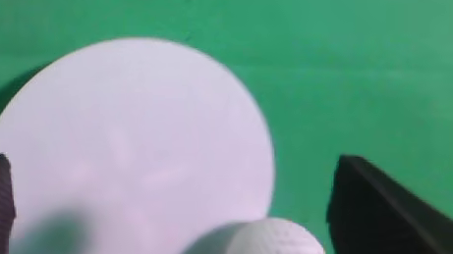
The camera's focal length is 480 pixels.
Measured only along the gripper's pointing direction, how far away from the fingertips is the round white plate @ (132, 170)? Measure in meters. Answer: 0.068 meters
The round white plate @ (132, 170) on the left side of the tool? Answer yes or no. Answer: Yes
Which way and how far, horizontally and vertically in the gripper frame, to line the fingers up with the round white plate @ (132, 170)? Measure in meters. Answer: 0.017 meters to the left, 0.038 meters down
